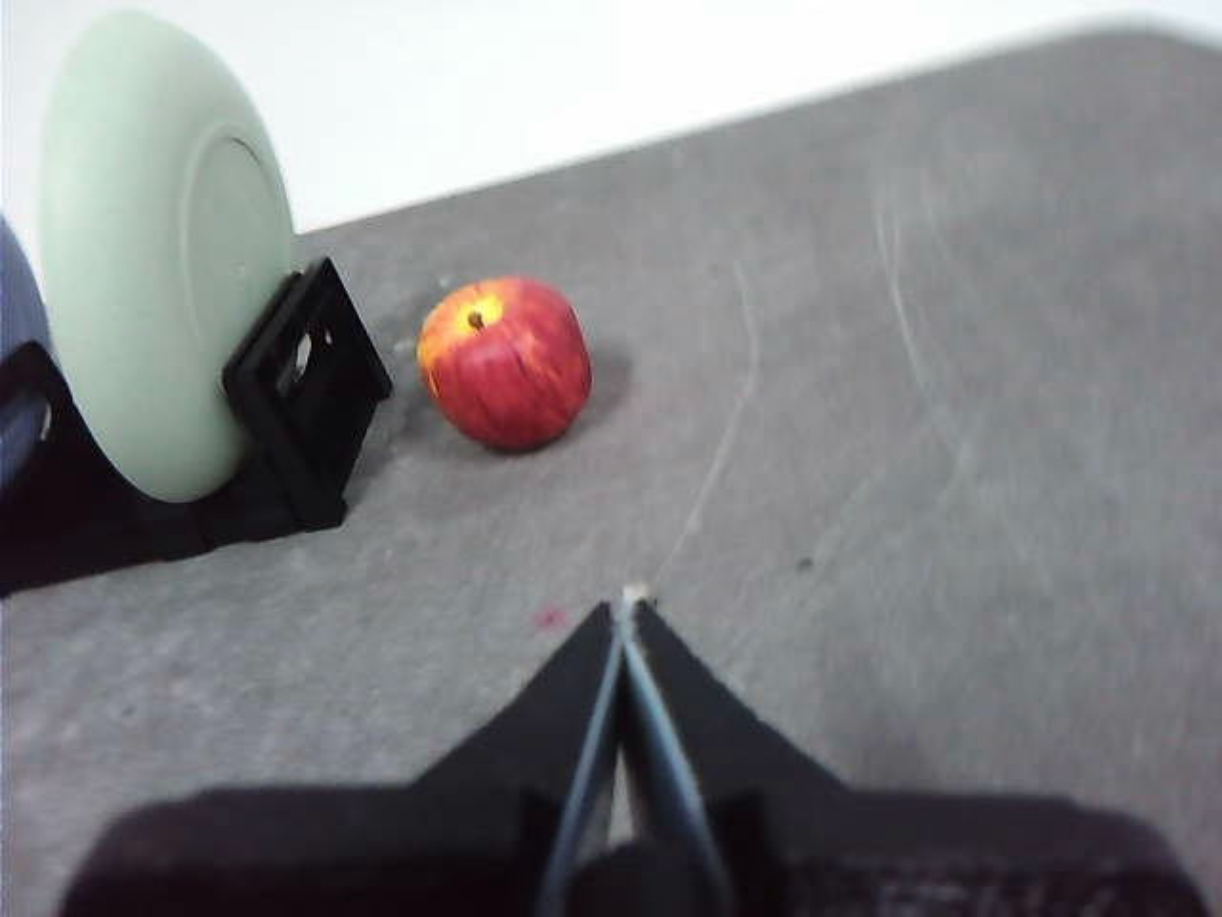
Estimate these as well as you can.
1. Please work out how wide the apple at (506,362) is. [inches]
Close to 2.7 in.
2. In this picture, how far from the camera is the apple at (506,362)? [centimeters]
It's about 34.5 cm away.
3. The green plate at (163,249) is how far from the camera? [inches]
It's about 11.9 in away.
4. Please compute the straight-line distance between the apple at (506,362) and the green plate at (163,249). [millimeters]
I get 126 mm.
